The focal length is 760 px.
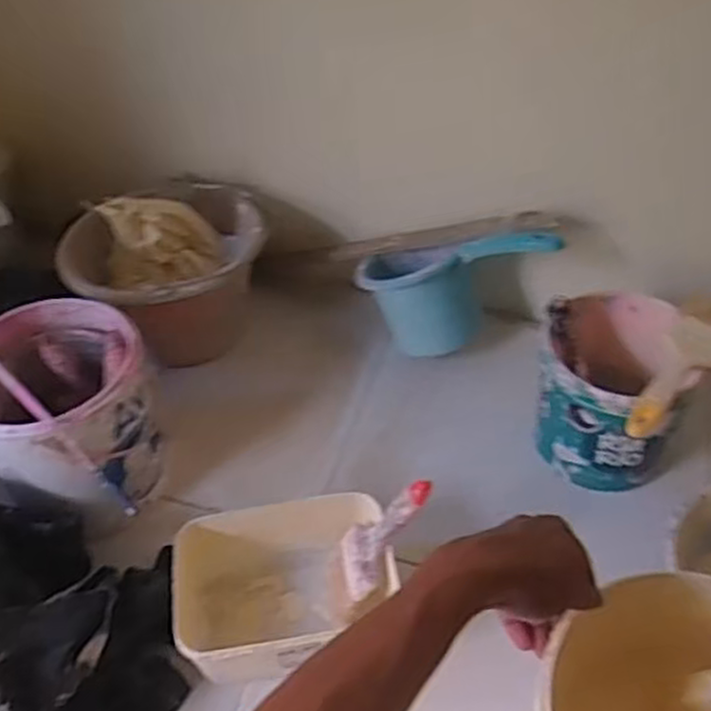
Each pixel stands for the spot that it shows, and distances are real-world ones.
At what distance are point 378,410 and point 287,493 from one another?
15.0 cm

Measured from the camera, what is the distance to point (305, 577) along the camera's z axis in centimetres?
75.1

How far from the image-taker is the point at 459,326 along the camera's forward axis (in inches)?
35.64

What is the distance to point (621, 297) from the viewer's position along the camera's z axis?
0.808m

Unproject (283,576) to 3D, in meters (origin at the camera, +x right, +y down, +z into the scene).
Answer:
(-0.072, 0.222, 0.757)

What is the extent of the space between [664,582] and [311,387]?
487mm

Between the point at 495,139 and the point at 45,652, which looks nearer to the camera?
the point at 45,652

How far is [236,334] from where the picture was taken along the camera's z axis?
95.5 cm

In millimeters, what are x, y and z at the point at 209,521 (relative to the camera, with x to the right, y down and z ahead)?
(-142, 163, 738)

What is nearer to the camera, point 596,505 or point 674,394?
point 674,394

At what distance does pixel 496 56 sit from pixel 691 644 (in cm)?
82.7

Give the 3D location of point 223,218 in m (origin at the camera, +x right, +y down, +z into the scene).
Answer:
(-0.176, -0.182, 1.004)

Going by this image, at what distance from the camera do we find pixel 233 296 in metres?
0.970

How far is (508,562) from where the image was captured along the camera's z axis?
0.438 m

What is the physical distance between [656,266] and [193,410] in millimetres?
639

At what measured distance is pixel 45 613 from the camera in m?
0.634

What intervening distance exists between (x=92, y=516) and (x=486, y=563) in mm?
500

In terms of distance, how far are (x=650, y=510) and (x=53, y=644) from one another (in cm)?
58.3

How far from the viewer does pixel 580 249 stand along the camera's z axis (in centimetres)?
99.8

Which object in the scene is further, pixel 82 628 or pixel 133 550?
pixel 133 550

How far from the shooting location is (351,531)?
72.8 cm

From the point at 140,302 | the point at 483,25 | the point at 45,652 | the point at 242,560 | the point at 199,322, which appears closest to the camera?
the point at 45,652

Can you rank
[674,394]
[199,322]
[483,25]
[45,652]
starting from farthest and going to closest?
[483,25]
[199,322]
[674,394]
[45,652]
